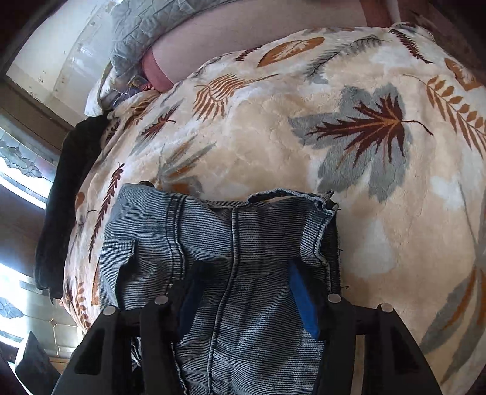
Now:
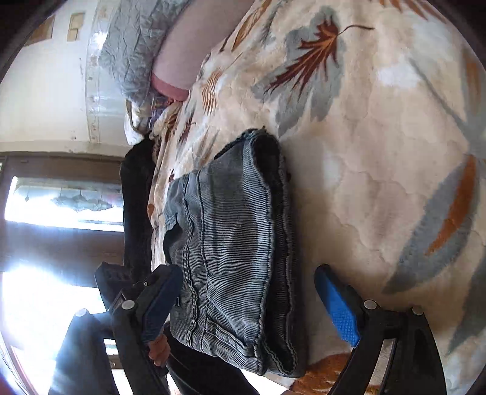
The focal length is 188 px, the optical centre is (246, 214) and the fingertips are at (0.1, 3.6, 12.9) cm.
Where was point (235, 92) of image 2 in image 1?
[267, 113]
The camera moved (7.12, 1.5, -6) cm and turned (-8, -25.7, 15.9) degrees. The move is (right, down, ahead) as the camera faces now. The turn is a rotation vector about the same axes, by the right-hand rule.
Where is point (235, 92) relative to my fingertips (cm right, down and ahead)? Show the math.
In image 1: (267, 113)
Lens distortion: large, but it has little effect on this depth
Without the rotation = (267, 113) rotated by (8, 25.7, -15.9) degrees = (327, 43)
Disparity in x = 327 − 235 = 92 px
Pixels from centre = 327 − 246 = 81 px
Depth = (focal length × move right − pixels from centre × move ahead) / disparity = (188 × 7.12 − 81 × (-6)) / 92 = (1338.56 − (-486)) / 92 = 1824.56 / 92 = 19.8 cm
Right of the camera ≈ -1.3 cm
Down from the camera ≈ -15.3 cm
From the fingertips = (right, down, depth) − fingertips = (-1.3, -15.3, 19.8) − (0.1, 3.6, 12.9) = (-1.4, -18.9, 6.9) cm
Between the fingers? no
